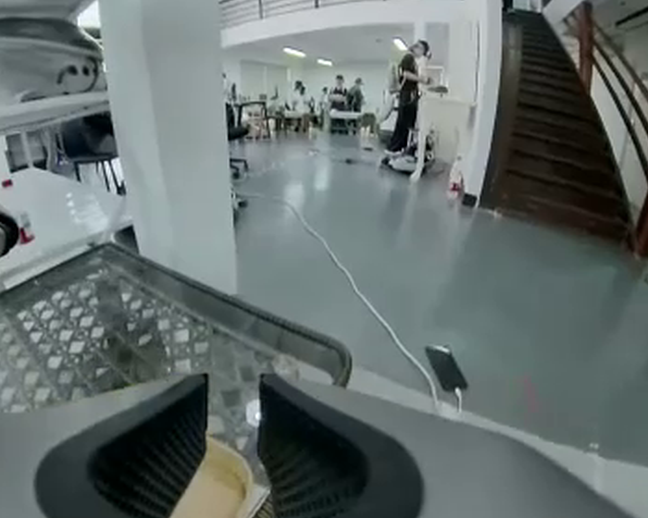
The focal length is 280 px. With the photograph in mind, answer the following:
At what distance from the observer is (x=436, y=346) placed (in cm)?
86.3

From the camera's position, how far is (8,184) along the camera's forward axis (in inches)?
16.37

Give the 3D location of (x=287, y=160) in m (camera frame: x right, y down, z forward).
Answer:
(-0.363, -1.088, 2.978)

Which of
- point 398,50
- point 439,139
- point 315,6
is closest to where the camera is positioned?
point 439,139

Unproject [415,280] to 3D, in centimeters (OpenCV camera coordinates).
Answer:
(37.0, 8.6, 116.7)

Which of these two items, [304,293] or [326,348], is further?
[304,293]

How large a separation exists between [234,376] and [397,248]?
116.3 cm

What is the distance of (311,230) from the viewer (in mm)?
1504

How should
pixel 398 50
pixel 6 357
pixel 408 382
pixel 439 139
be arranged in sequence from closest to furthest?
pixel 6 357
pixel 408 382
pixel 439 139
pixel 398 50

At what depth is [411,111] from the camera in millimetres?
3203

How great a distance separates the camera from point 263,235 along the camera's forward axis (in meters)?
1.413

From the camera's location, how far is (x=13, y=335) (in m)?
0.274

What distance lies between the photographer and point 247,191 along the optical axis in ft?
6.630

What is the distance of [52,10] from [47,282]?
1.083m

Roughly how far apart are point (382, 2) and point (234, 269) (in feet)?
18.609

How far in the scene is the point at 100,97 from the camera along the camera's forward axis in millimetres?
544

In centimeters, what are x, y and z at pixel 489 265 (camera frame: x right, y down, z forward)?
(78.1, 3.5, 131.7)

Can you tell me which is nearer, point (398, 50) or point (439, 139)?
point (439, 139)

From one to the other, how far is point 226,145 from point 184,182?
183 mm

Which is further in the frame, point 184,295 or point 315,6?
point 315,6

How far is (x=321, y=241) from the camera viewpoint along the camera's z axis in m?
1.396

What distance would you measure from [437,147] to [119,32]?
10.225ft

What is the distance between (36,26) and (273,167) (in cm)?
241.5
